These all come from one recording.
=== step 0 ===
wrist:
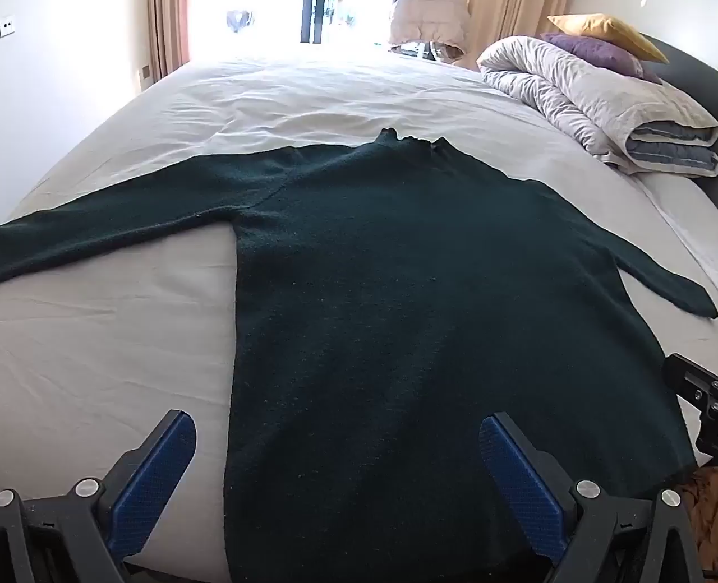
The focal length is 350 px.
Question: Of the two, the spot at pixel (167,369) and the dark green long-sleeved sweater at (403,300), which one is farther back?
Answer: the dark green long-sleeved sweater at (403,300)

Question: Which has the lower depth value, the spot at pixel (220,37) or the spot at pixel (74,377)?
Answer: the spot at pixel (74,377)

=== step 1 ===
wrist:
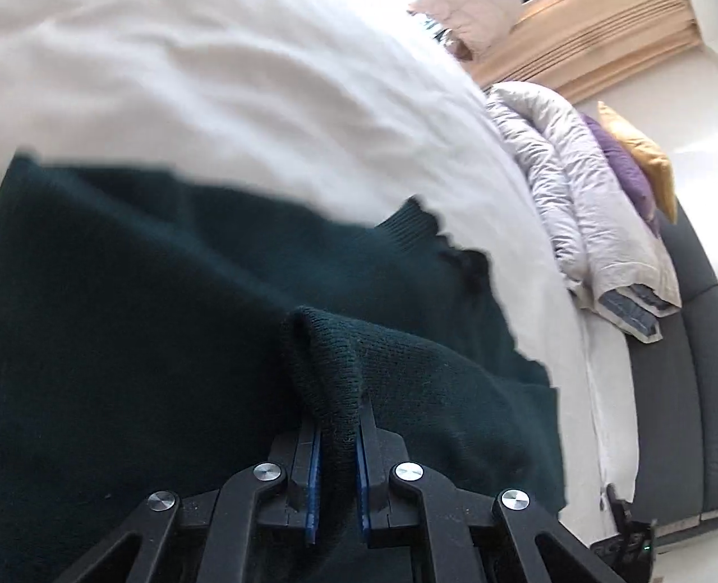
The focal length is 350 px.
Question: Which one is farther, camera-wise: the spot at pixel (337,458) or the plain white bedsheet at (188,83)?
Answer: the plain white bedsheet at (188,83)

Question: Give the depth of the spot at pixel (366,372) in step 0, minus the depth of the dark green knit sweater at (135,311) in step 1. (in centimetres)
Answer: 10.9 cm

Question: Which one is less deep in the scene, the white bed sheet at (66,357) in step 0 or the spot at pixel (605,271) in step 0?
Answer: the white bed sheet at (66,357) in step 0

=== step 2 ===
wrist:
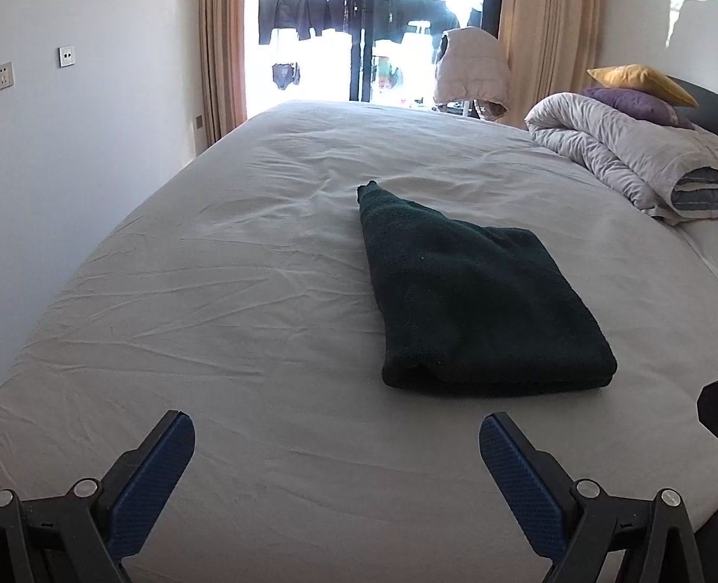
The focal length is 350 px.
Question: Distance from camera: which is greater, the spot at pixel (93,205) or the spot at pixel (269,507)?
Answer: the spot at pixel (93,205)

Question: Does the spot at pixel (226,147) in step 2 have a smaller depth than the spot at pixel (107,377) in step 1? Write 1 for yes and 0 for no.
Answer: 0

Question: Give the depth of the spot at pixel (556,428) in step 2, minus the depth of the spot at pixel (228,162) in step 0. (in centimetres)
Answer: -12.7 cm

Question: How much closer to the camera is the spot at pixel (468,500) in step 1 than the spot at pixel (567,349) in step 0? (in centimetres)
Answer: 15.8 cm

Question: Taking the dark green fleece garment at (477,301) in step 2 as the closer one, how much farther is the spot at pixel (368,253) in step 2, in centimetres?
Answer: ~4.6 cm

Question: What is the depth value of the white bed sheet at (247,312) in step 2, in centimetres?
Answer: ~29.0 cm

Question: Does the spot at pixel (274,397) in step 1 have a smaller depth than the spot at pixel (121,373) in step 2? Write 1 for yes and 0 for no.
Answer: 1

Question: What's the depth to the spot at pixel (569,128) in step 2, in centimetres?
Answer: ~111.9 cm

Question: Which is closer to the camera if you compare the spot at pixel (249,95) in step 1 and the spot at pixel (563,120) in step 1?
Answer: the spot at pixel (249,95) in step 1

